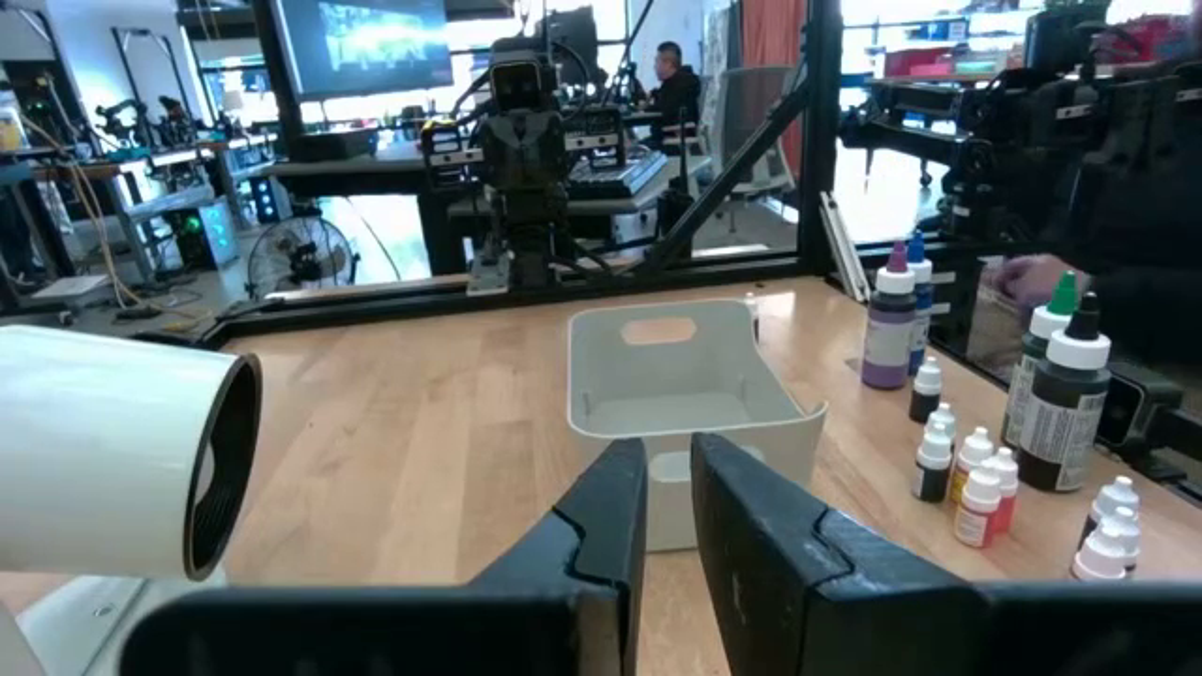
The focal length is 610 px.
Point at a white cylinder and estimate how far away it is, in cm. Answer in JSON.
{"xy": [119, 406], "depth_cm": 25.2}
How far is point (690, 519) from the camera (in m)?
0.334
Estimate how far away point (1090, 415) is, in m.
0.347
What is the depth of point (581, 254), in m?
0.810
